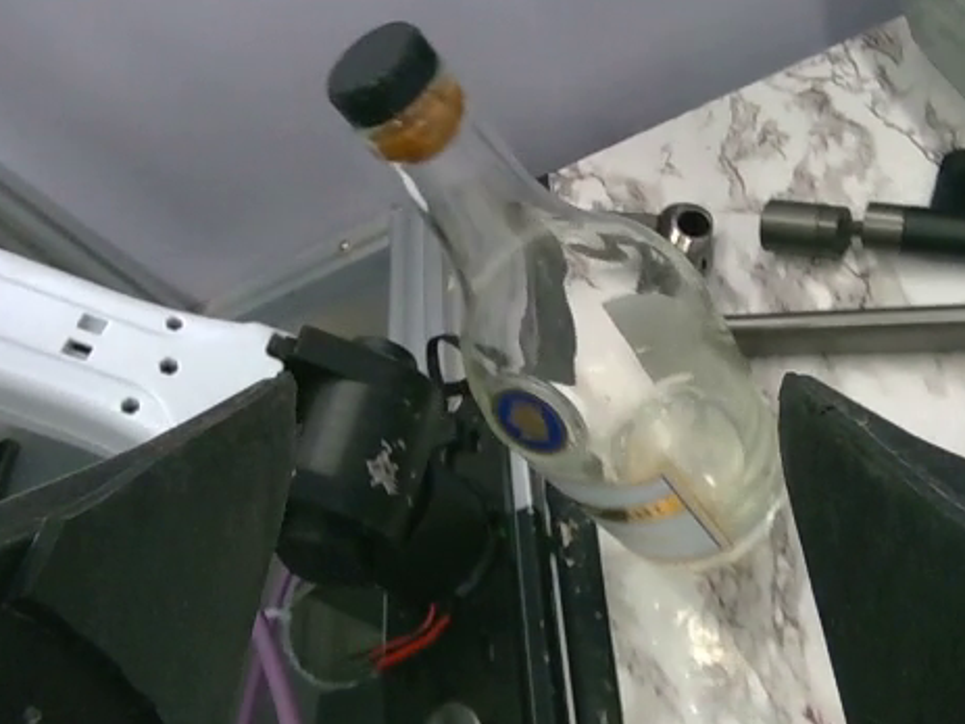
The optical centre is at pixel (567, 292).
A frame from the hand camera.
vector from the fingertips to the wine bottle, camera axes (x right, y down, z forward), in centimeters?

(1.7, 0.4, 10.0)

